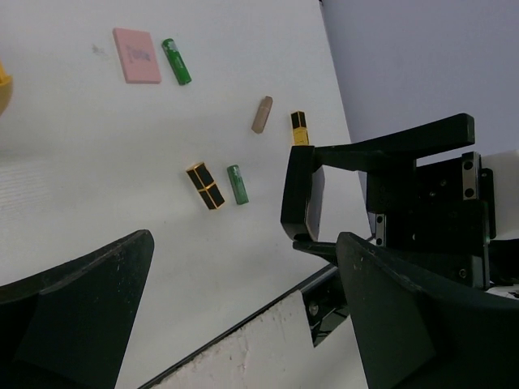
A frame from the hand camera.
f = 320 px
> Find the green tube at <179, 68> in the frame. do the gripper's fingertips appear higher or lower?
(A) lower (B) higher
A
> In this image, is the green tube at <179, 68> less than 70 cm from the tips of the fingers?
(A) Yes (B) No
A
